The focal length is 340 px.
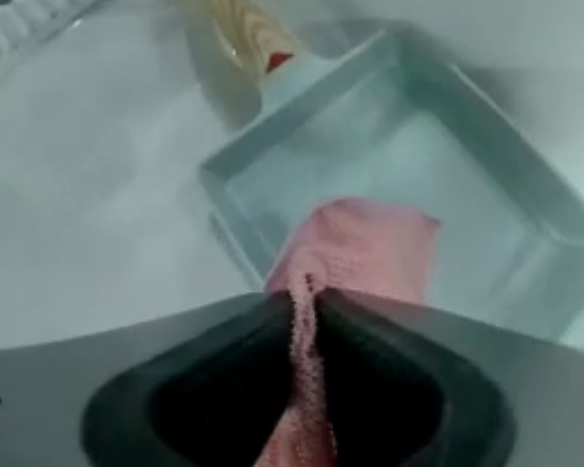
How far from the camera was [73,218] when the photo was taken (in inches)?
9.34

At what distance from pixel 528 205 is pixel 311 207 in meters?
0.135

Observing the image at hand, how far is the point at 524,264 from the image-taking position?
18.6cm

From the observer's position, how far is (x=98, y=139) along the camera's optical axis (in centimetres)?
23.8

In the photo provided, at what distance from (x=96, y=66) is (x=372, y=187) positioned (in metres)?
0.226

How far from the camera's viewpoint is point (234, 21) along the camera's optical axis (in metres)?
0.176

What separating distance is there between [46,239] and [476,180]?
30.7 cm

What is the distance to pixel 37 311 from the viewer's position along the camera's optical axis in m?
0.237

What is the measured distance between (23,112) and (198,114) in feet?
0.514

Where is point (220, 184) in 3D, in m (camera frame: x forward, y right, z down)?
(0.209, -0.044, -0.029)

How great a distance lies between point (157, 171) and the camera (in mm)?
235

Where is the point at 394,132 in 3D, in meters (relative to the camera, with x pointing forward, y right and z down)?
(0.206, 0.066, -0.062)

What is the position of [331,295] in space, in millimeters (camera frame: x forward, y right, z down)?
(111, 12, 20)

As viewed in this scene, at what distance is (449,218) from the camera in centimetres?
19.7

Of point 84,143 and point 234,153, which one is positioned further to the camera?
point 84,143

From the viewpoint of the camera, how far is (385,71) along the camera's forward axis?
0.681 feet

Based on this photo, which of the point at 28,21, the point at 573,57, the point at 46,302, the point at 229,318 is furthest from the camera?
the point at 46,302

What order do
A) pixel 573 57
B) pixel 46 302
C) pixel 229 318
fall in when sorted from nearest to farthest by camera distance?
pixel 229 318, pixel 573 57, pixel 46 302

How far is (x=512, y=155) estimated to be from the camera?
0.584 feet

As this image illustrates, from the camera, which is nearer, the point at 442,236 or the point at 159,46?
the point at 442,236

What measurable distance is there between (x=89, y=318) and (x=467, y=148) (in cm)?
27.9

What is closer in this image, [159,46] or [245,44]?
[245,44]

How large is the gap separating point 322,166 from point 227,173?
0.196 feet
